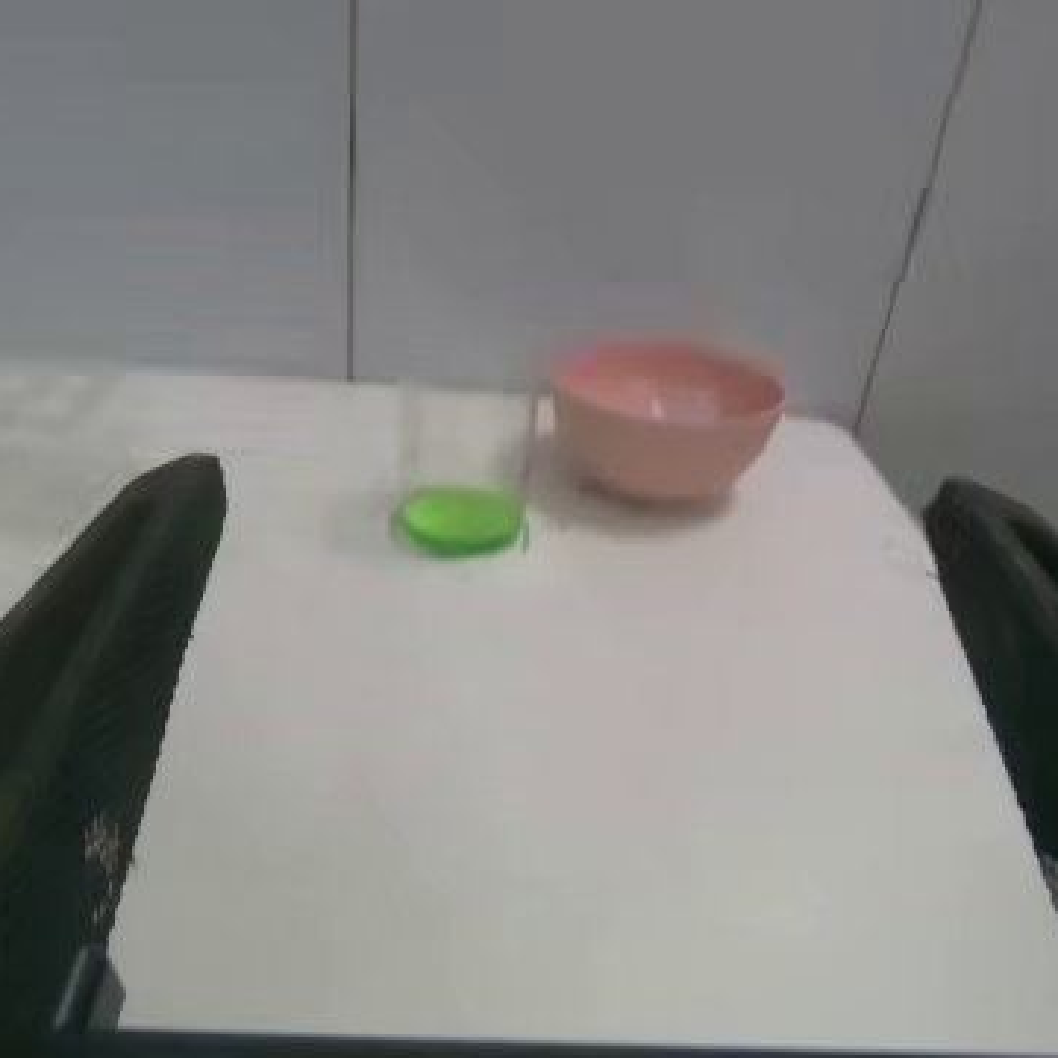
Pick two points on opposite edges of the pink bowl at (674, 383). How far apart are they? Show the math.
Real span ≈ 13.0 cm
Edges: (556, 420), (780, 420)
Apparent span = 780 - 556 = 224 px
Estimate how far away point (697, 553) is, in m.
0.56
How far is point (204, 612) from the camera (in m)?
0.47
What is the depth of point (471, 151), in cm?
65.9
